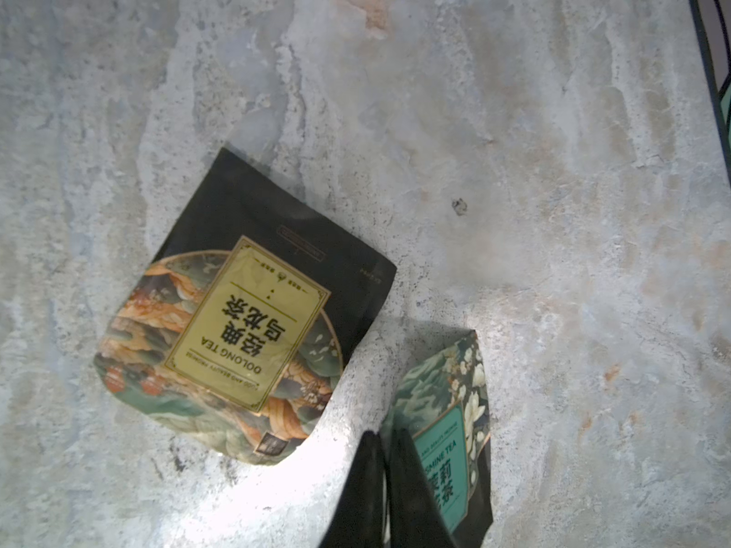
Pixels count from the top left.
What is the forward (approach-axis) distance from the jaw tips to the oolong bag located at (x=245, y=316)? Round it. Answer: ~3 cm
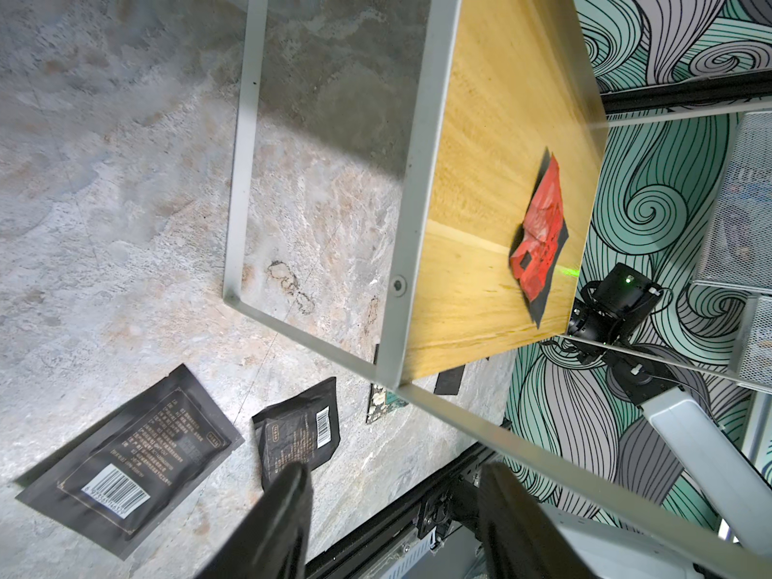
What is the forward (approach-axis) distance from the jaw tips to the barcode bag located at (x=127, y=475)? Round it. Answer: ~7 cm
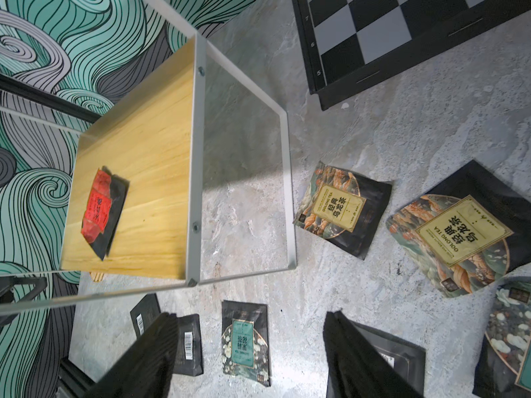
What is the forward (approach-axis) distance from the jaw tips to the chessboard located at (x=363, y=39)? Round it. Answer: ~21 cm
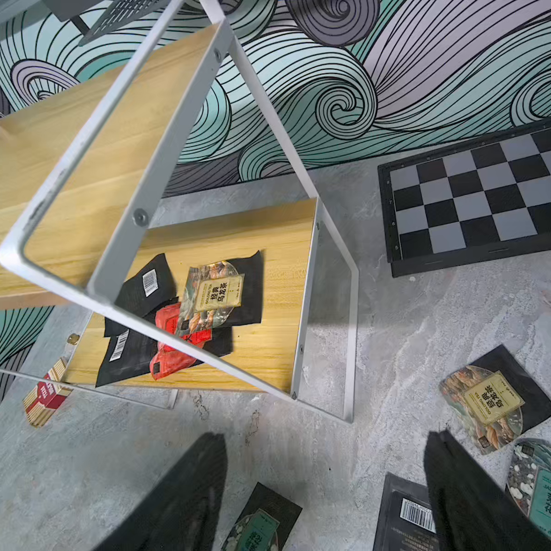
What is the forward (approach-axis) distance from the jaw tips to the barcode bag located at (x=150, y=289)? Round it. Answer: ~25 cm
